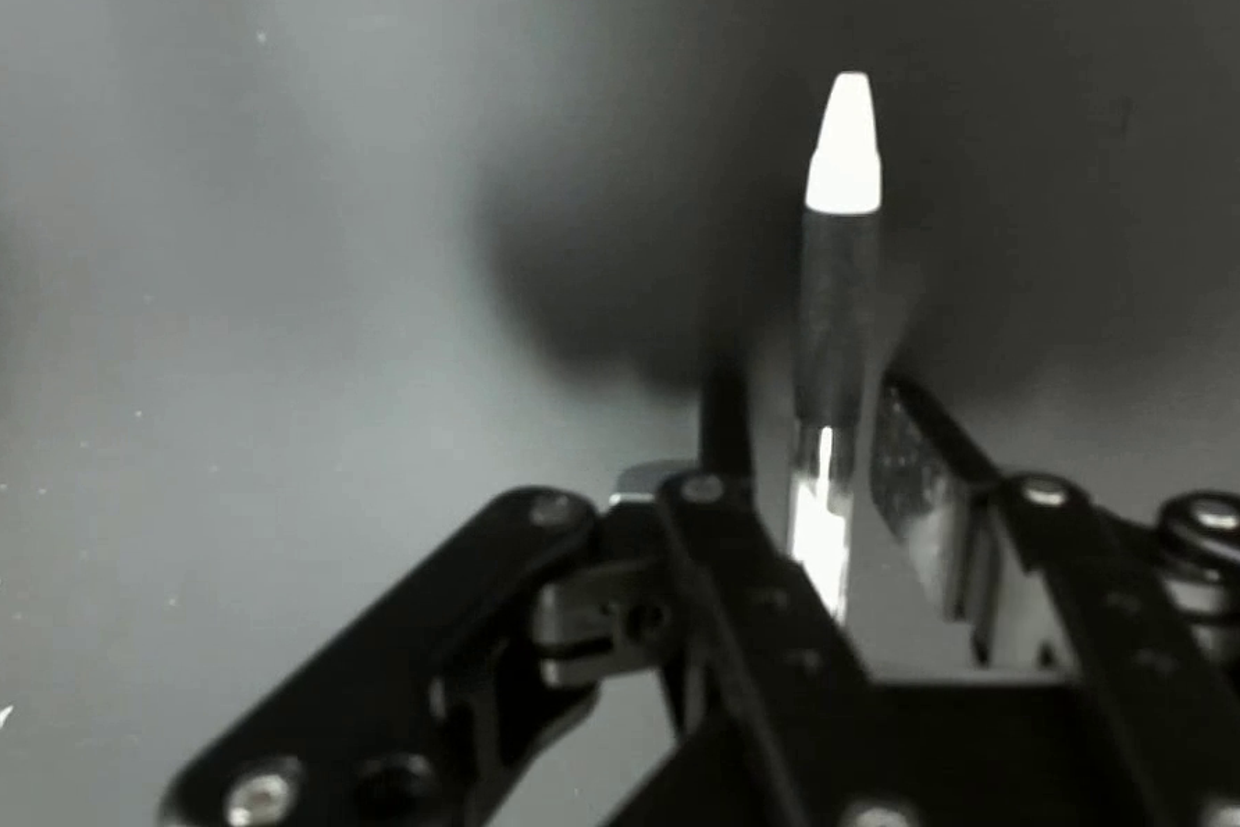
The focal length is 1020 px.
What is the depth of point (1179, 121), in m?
0.160
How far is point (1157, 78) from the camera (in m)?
0.157
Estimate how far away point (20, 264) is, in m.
0.162
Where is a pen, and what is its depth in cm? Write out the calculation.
Position in the image: (840, 313)
Endpoints: (797, 343), (866, 347)
Apparent size = sqrt((866 - 797)^2 + (347 - 343)^2) = 69 px
Actual size: about 1.1 cm
Depth = focal length * actual size / apparent size = 1020 * 1.1 / 69 = 16.3 cm
